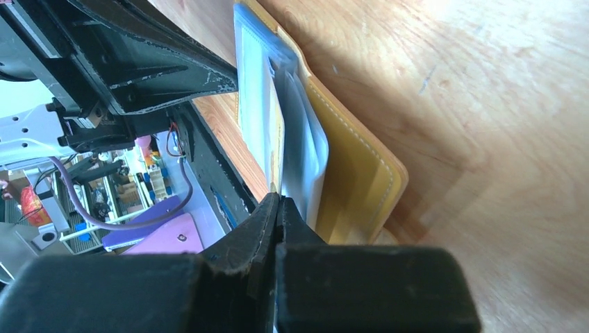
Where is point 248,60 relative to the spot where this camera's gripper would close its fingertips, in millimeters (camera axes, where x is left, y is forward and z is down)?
(18, 19, -77)

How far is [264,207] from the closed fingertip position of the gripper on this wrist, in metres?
0.03

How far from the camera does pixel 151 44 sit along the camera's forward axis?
0.17 m

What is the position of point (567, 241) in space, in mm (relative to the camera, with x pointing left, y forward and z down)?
(-72, 77, 20)

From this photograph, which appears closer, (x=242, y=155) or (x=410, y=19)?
(x=410, y=19)

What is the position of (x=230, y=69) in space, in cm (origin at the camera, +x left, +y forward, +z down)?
(4.1, 20.1, -6.4)

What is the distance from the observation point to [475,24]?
0.08m

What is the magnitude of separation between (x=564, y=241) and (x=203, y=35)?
28.0cm

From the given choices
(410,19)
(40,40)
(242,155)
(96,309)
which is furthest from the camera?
(242,155)

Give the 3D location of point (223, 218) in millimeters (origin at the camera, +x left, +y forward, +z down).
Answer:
(91, 398, 71)

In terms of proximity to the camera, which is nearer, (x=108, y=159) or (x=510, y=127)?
(x=510, y=127)

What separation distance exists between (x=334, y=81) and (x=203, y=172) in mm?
329

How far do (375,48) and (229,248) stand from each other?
0.287ft

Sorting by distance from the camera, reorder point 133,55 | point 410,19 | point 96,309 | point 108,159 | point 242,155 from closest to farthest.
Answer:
point 96,309, point 410,19, point 133,55, point 242,155, point 108,159

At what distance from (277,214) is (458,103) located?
7.4 cm

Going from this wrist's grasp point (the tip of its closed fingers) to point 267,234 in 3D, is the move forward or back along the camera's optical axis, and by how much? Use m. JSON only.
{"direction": "back", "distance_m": 0.056}

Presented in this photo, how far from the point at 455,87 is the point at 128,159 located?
5.072 ft

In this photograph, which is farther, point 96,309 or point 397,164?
point 397,164

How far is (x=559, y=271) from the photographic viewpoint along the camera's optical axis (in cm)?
8.1

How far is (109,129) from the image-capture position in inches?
16.06

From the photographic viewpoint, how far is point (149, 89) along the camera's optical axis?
0.672ft

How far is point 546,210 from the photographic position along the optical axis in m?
0.08

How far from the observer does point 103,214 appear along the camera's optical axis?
4485mm

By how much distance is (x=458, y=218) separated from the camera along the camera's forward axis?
102 mm

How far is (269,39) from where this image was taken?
0.15 m

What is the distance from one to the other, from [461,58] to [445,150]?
0.096 feet

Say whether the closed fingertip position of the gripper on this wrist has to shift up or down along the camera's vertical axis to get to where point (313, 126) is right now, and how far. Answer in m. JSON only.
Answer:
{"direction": "up", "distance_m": 0.033}
